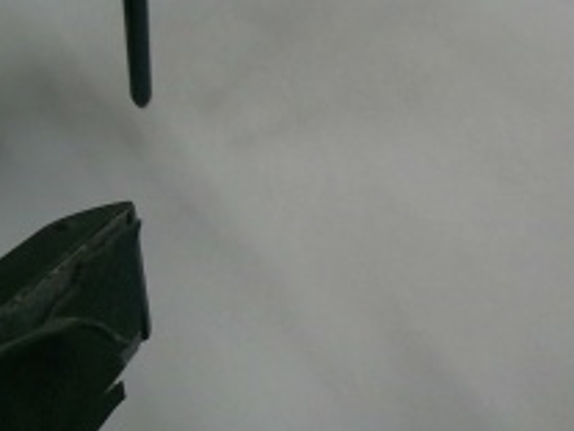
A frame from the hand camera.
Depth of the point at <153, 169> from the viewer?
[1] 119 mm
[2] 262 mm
[2]
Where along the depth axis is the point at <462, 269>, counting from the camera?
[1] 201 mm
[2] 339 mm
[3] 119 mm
[1]
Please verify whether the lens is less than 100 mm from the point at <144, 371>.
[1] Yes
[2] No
[2]
